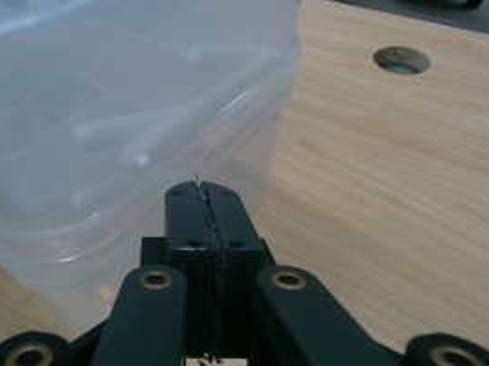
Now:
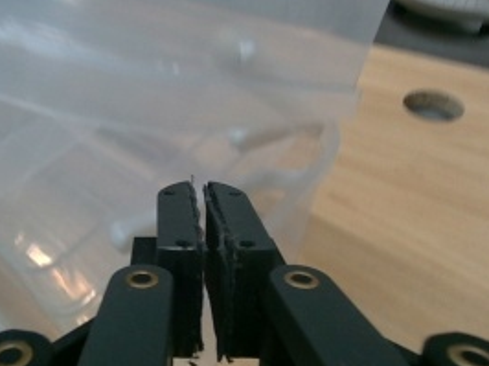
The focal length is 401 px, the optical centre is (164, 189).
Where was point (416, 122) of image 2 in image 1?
[384, 75]
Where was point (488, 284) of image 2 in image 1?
[437, 216]
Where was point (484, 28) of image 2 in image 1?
out of view
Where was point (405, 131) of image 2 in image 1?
[373, 84]
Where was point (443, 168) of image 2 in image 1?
[406, 116]
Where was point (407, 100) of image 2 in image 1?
[377, 56]
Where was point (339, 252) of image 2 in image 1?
[304, 192]
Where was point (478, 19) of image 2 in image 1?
out of view
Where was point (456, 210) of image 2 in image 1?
[415, 153]
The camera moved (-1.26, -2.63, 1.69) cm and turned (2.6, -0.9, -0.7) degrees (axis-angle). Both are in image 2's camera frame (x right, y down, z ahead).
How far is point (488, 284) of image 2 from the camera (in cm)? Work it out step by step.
In image 1: (437, 216)
Lens distortion: small
With the camera's turn undone = (437, 216) rotated by (-2.6, 0.9, 0.7) degrees = (447, 238)
Parallax in y = 238 - 284 = -46 px
Pixels from centre = 238 - 189 = 49 px
Depth = (focal length × move down - pixels from centre × move ahead) / parallax = (401 × (-2.63) - 49 × 1.69) / (-46) = (-1054.63 - 82.81) / (-46) = -1137.44 / (-46) = 24.7 cm
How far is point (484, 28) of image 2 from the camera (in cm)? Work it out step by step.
In image 1: out of view, so can't triangulate
Depth by eye ≈ 151.5 cm
